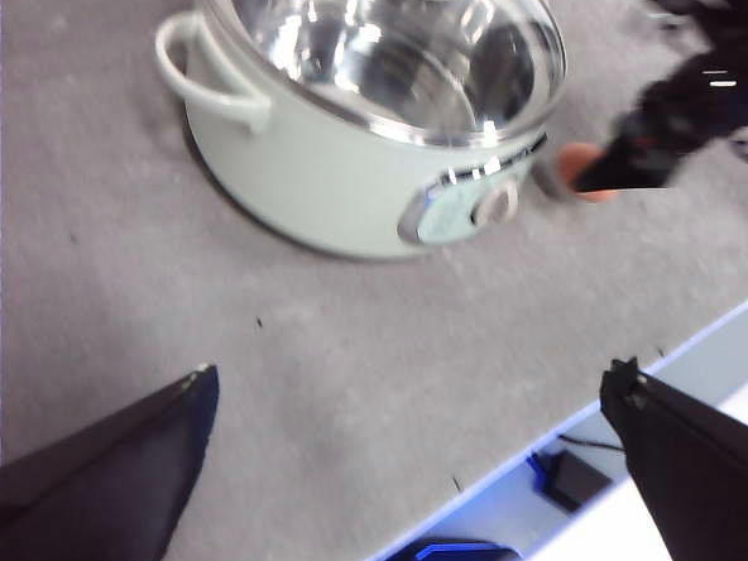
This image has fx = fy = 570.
Horizontal and vertical move so the jaws point at the sage-green pot located at column 302, row 177? Tell me briefly.
=> Approximately 64 millimeters left and 4 millimeters up.
How far to go forward till I'm level with the egg located at column 580, row 167? Tell me briefly.
=> 372 millimeters.
Is the egg located at column 580, row 167 on the gripper's right or left side? Tell me briefly.
=> Right.
would 160 millimeters of forward travel leave the gripper short of the sage-green pot located at column 302, row 177
Reply YES or NO.
=> YES
